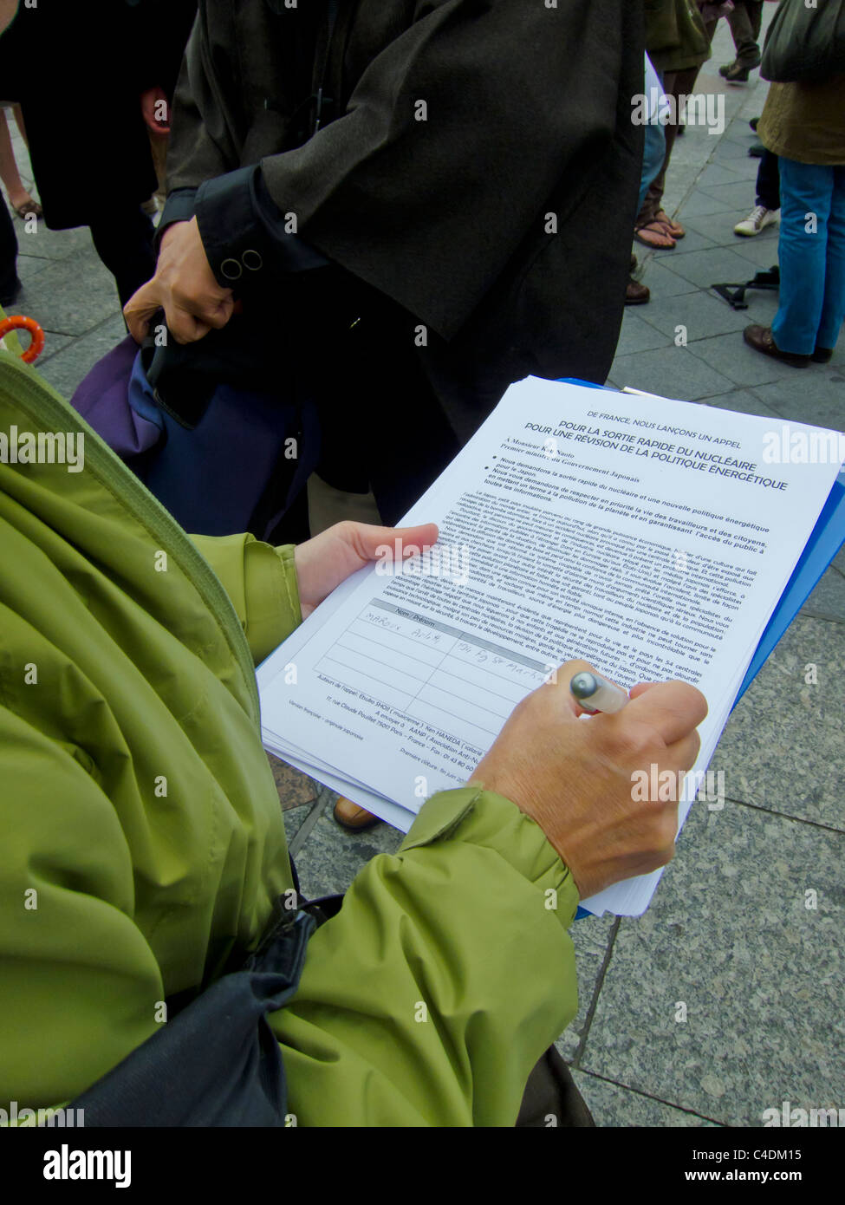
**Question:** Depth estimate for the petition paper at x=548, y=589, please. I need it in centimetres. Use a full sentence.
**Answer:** From the lens, the petition paper at x=548, y=589 is about 52.1 cm away.

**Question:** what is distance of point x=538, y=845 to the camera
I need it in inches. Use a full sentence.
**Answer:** Along the camera's viewing axis, point x=538, y=845 is 17.7 in out.

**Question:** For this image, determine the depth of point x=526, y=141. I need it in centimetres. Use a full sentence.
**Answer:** Point x=526, y=141 sits 60.8 cm from the camera.

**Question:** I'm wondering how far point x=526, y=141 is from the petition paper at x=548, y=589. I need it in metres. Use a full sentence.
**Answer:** The distance separating the petition paper at x=548, y=589 and point x=526, y=141 is roughly 0.293 m.

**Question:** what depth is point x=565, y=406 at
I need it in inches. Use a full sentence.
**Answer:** From the lens, point x=565, y=406 is about 23.6 in away.

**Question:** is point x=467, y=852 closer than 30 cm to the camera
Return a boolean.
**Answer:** false

